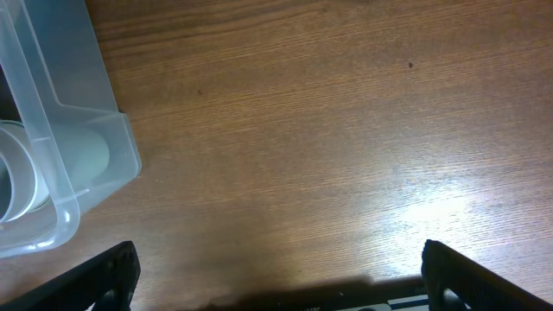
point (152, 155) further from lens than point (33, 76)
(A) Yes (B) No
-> A
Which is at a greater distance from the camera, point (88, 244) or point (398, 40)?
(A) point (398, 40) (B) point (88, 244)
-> B
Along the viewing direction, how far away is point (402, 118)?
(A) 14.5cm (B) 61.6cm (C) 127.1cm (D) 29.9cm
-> D
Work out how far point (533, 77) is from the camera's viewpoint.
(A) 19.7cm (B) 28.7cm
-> B
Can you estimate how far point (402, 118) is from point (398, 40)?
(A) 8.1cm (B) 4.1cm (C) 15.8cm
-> A
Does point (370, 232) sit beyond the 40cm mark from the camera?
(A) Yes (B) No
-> B
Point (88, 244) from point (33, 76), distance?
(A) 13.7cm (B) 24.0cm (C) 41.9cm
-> B
